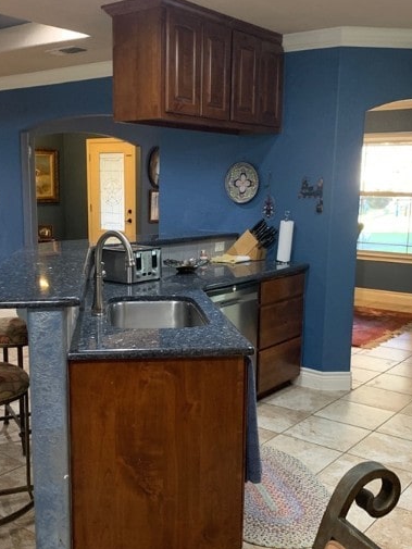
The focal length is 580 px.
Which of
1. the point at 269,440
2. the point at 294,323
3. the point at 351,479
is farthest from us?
the point at 294,323

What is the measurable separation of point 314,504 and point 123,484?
3.72 ft

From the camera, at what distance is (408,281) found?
24.6ft

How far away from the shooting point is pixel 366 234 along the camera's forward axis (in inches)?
313

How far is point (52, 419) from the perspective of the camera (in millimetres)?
1966

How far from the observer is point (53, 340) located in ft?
6.39

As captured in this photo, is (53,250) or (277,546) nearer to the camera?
(277,546)

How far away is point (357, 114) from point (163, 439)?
2.96 meters

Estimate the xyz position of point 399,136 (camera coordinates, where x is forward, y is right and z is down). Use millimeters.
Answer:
(7411, 2377, -1701)

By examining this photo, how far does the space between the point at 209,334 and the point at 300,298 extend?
226cm

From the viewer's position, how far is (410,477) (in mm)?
3071

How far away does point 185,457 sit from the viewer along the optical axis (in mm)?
2051

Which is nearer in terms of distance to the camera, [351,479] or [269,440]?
[351,479]

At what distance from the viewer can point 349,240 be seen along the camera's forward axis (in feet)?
14.0

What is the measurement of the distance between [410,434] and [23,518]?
2333 millimetres

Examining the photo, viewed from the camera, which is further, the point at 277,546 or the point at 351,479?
the point at 277,546

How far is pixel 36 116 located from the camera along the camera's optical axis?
6.06 m

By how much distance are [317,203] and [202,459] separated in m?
2.61

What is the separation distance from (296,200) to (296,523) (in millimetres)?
2421

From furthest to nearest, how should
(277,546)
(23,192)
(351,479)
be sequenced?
(23,192), (277,546), (351,479)

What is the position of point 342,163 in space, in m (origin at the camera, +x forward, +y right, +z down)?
(4.18, 0.95, -0.78)

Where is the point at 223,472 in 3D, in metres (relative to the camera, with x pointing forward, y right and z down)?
(2.08, 0.06, 0.71)

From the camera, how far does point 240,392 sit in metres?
2.06
